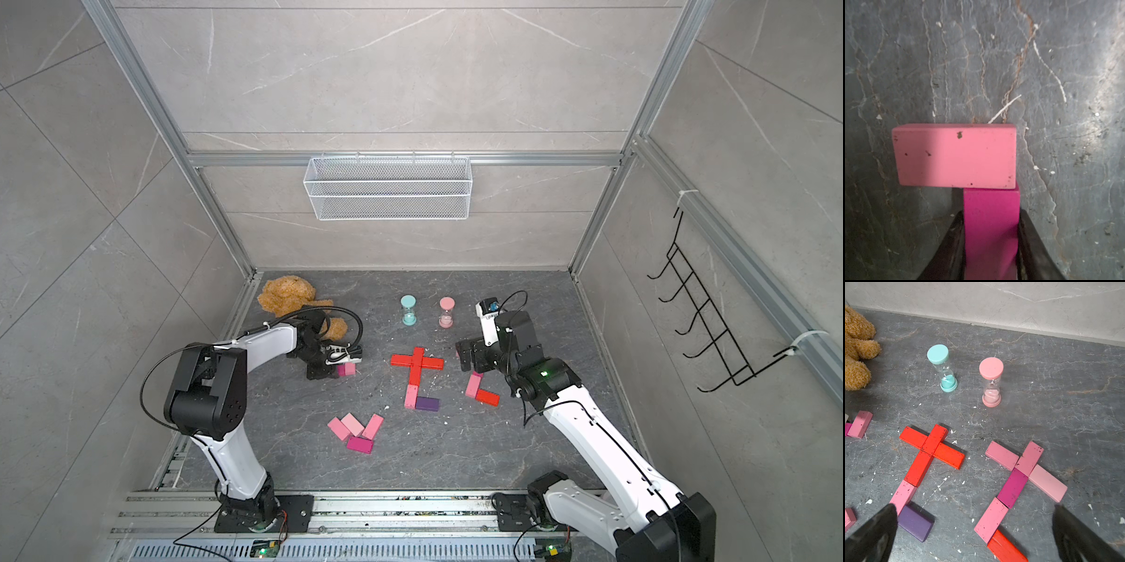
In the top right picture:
The side offset from the fingertips to the light pink block at (955,156) works out to 1.7 cm left.
The distance from the camera to the magenta block at (991,242) comes out to 7.4 cm.
